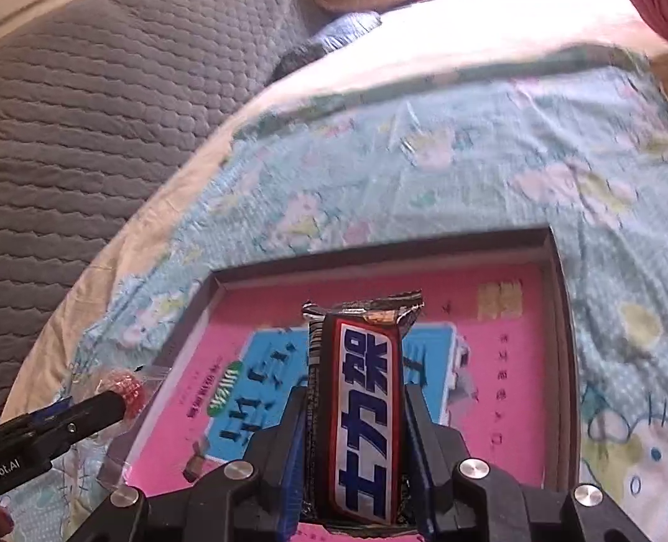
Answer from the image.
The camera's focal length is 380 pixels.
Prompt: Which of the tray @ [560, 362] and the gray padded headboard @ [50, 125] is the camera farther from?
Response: the gray padded headboard

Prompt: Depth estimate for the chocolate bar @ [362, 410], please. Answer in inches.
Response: approx. 3.9 inches

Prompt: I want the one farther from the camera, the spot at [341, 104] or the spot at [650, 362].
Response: the spot at [341, 104]

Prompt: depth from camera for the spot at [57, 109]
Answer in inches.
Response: approx. 23.4 inches

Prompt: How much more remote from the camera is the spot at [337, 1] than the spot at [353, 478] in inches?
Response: approx. 52.9 inches

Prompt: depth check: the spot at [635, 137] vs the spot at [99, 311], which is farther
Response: the spot at [99, 311]

